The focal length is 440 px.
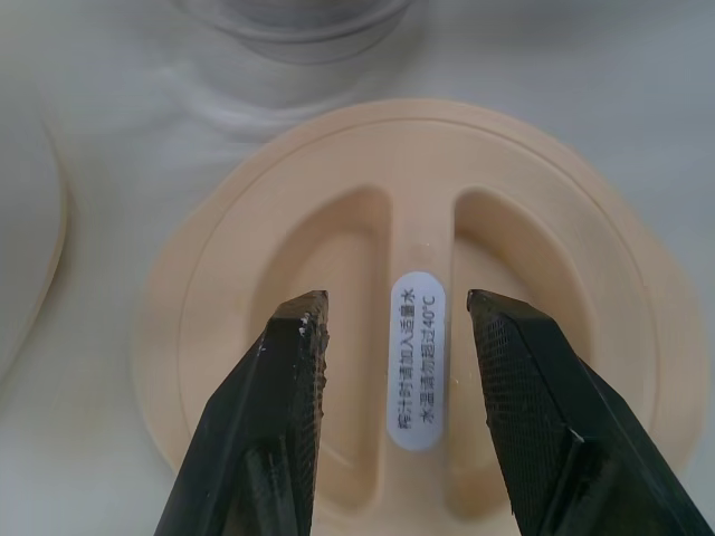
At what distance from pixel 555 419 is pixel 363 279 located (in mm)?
63

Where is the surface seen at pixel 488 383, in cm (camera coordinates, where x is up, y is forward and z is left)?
(-2.5, 9.6, -2.9)

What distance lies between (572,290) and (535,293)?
0.033 feet

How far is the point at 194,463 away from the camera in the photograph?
0.059 m

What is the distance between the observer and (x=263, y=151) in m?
0.119

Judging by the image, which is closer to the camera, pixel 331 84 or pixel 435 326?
pixel 435 326

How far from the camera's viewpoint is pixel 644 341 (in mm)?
102

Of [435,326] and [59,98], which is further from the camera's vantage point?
[59,98]

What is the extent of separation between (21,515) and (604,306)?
0.159 metres

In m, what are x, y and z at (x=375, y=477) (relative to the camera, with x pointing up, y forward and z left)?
(-0.044, 0.092, -0.005)

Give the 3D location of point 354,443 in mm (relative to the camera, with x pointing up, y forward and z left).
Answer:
(-41, 101, 0)

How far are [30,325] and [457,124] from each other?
0.134m

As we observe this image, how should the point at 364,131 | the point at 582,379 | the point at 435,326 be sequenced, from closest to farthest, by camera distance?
the point at 582,379
the point at 435,326
the point at 364,131

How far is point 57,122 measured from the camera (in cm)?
13.9

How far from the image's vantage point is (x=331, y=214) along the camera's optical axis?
0.375ft

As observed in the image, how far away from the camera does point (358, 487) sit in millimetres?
94

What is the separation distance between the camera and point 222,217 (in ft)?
0.376

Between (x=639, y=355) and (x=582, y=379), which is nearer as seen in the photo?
(x=582, y=379)

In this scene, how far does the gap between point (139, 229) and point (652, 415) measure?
14.5cm

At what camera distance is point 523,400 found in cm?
7.5

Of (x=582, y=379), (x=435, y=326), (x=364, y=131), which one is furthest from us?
(x=364, y=131)

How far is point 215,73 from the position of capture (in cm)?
14.1
